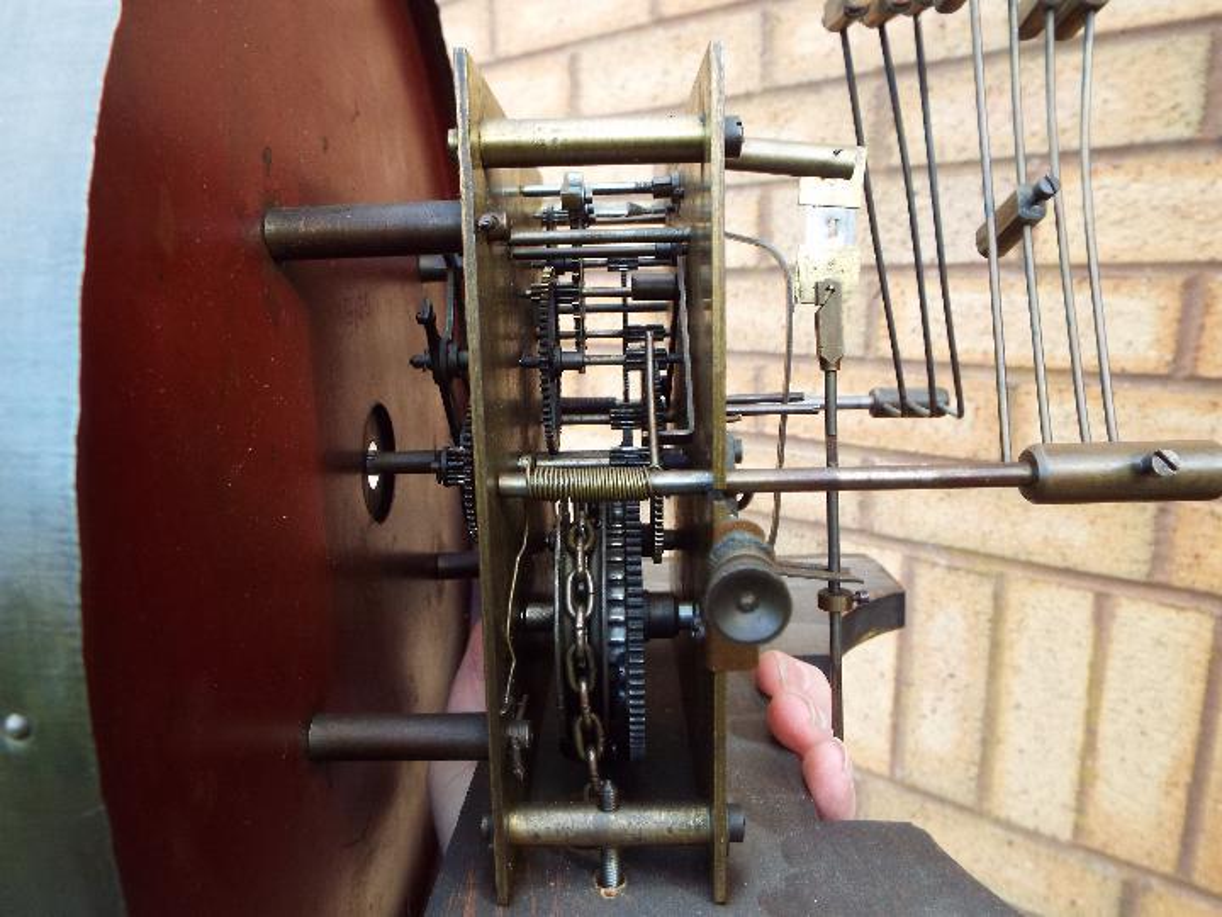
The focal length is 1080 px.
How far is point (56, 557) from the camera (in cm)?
28.5
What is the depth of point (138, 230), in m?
0.32
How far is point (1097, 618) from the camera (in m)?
0.76
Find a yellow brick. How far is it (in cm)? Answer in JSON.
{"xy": [1122, 101], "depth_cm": 69.5}
